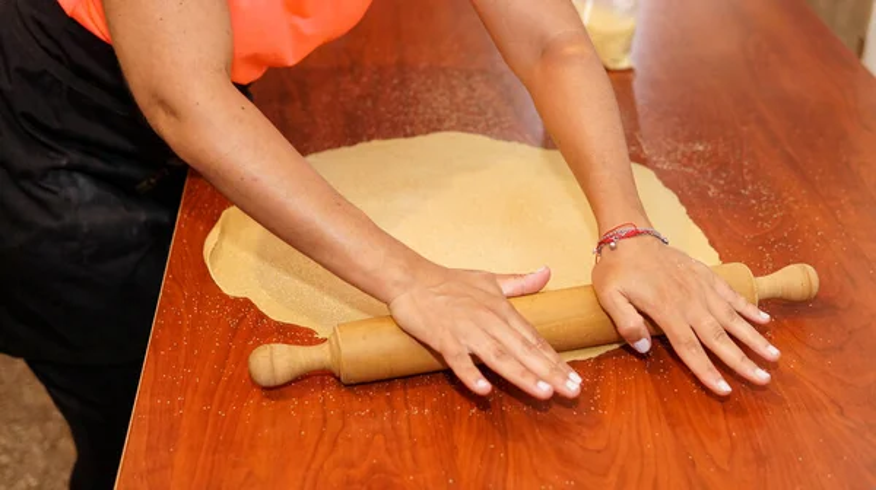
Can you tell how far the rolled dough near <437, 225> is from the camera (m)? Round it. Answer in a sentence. The rolled dough near <437, 225> has a depth from the camera of 1.4 m.
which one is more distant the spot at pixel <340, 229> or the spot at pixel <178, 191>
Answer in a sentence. Comparing how far the spot at pixel <340, 229> and the spot at pixel <178, 191> are from the camera, the farther is the spot at pixel <178, 191>.
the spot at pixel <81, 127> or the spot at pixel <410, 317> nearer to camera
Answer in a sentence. Measured from the camera, the closer of the spot at pixel <81, 127> and the spot at pixel <410, 317> is the spot at pixel <410, 317>.
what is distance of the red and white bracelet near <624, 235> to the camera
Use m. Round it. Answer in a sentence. The picture puts the red and white bracelet near <624, 235> at a depth of 1.3 m.
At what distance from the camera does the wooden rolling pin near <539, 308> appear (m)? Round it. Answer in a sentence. As far as I can tell, the wooden rolling pin near <539, 308> is 1.2 m from the camera.
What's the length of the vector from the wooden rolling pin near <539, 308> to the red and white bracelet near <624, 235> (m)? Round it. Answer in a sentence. The straight-line distance between the wooden rolling pin near <539, 308> and the red and white bracelet near <624, 235> is 0.1 m.
